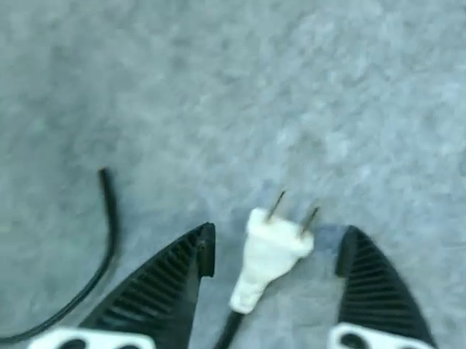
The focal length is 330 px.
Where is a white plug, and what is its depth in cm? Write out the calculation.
Location: (271, 253)
Opposite edges: (243, 248), (298, 260)
Size in the image = sqrt((298 - 243)**2 + (260 - 248)**2) = 56 px
True size ~ 2.0 cm
Depth = focal length * true size / size in the image = 330 * 2.0 / 56 = 11.8 cm
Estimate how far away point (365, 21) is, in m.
0.104
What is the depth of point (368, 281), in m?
0.094
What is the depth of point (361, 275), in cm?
9.6
